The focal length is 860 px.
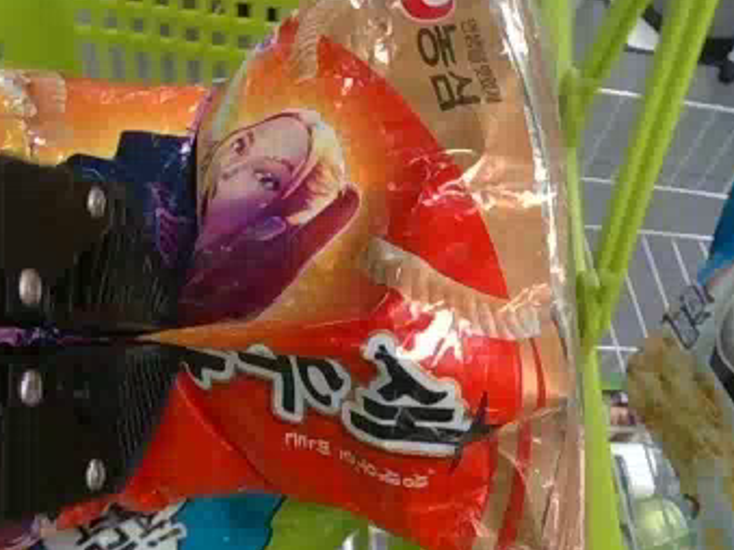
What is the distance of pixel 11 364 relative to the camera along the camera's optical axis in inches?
5.61

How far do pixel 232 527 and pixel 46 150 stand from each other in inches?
5.54

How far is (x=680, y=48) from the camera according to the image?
0.18 m

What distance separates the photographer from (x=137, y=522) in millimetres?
289

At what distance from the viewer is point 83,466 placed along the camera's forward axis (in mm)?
156

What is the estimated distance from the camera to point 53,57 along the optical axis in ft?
1.26

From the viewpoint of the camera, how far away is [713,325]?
0.45 metres

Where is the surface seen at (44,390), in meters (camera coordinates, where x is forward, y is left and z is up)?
(0.148, 0.053, -0.020)

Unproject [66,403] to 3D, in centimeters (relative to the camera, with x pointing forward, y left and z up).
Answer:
(15.3, 5.2, -2.3)

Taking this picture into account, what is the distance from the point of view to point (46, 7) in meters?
0.37

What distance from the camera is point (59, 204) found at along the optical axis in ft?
0.49

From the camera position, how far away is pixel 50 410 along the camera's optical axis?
0.489 feet

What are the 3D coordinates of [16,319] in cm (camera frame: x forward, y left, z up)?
(14.4, 5.6, -0.7)
